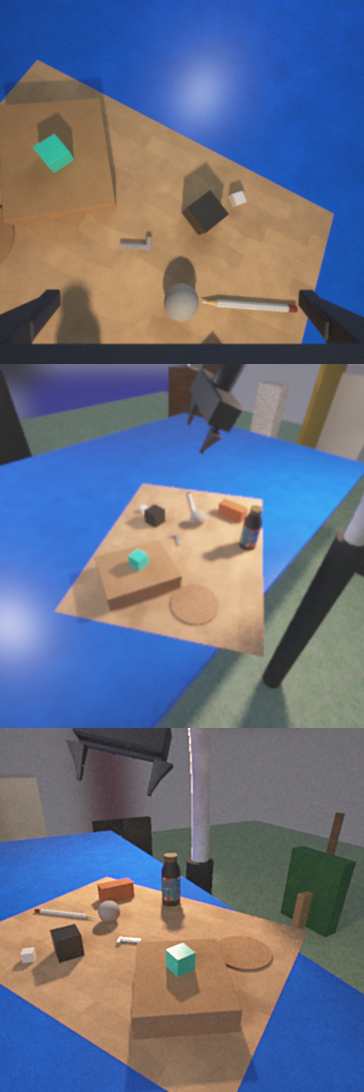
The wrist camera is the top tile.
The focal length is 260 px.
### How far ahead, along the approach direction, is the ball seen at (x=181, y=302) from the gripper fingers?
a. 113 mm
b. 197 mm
b

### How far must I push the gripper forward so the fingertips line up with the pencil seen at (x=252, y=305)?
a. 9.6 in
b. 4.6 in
a

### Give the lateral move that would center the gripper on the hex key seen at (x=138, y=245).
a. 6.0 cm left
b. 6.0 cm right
a

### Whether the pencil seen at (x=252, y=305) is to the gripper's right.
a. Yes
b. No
a

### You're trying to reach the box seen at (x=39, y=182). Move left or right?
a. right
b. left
b

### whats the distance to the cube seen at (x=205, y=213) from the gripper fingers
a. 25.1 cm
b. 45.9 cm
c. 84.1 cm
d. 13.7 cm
a

